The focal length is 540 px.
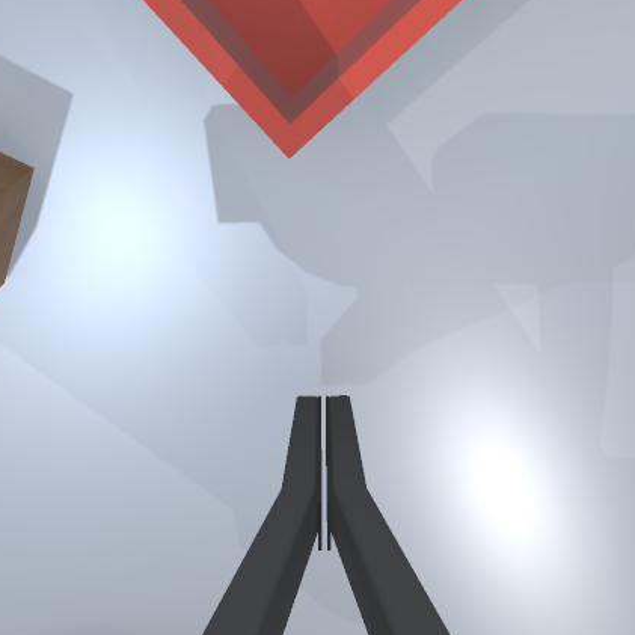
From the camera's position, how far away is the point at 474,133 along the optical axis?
104 millimetres

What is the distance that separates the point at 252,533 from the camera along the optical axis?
0.172m

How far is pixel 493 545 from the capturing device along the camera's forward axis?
180 millimetres

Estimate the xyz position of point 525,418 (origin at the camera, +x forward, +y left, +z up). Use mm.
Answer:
(146, -58, -28)

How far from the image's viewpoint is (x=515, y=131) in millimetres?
104

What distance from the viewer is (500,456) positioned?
15.5 centimetres

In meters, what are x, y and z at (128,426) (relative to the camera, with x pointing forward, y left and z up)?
(0.144, 0.051, -0.030)

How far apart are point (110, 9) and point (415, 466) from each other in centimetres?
13.1

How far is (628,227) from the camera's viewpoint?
11.5cm

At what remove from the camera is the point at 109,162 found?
0.106m

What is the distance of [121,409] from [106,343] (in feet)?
0.071

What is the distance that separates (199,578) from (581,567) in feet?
0.450

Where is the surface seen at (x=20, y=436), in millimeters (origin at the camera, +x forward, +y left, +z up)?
(146, 80, -33)

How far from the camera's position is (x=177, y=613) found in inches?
7.82

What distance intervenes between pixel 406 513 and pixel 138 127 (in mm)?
134

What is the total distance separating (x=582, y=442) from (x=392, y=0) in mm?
126

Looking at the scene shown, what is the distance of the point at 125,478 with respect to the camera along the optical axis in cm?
15.6
